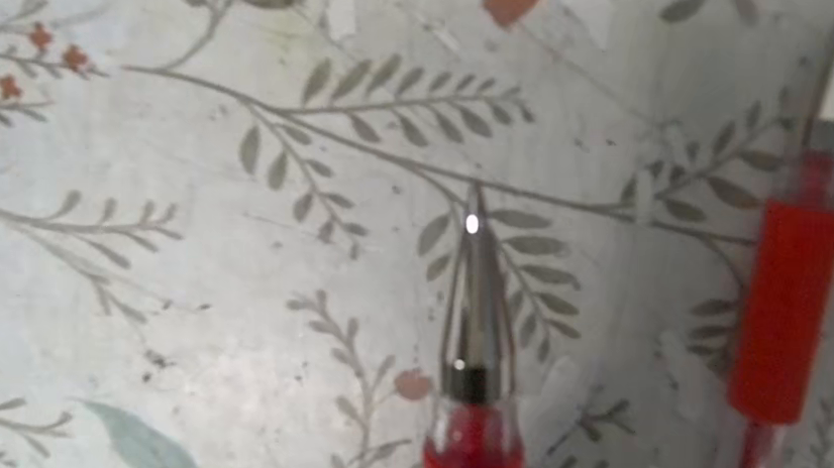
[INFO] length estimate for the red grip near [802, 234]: 0.029 metres
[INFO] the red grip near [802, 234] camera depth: 0.093 metres
